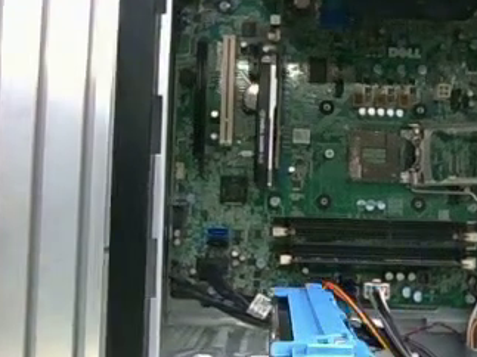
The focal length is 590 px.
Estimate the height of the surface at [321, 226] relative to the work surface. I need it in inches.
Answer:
0.8 inches.
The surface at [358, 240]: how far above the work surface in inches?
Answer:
0.8 inches.
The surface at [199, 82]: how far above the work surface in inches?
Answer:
0.8 inches.
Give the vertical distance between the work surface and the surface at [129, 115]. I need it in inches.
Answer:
6.8 inches.
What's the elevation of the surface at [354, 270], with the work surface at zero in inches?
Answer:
0.8 inches.
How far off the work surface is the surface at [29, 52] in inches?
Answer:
0.0 inches.
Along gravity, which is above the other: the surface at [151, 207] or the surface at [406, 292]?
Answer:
The surface at [151, 207].
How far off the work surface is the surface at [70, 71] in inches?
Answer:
0.0 inches.
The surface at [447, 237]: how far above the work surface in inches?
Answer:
0.7 inches.
